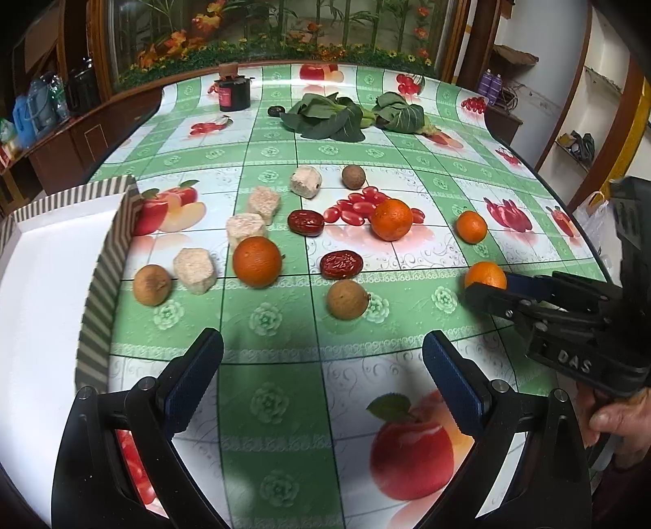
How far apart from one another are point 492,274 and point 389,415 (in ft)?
0.390

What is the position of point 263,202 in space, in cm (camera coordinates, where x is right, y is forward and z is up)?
(-4.6, 18.7, 4.9)

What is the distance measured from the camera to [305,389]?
0.124 meters

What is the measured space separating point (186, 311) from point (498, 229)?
308 millimetres

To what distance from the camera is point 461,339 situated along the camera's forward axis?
149 millimetres

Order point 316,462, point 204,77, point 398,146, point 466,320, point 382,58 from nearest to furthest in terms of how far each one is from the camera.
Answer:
point 316,462, point 466,320, point 398,146, point 204,77, point 382,58

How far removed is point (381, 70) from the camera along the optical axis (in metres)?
0.402

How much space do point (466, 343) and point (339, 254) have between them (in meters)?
0.109

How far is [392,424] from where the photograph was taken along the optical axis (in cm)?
11.4

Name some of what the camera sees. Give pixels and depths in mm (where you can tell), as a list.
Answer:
- striped box (98, 293)
- green-and-white fruit-print tablecloth (285, 350): 138 mm

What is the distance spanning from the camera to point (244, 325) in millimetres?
144

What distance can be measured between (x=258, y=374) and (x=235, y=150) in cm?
25.0

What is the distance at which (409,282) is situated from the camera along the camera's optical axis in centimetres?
17.6

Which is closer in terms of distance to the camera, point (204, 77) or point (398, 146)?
point (398, 146)

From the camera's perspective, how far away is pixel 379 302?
6.42 inches

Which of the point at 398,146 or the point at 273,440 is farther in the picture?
the point at 398,146

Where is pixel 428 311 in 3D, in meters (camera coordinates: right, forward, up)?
(0.074, 0.162, -0.032)

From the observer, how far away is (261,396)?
0.389ft
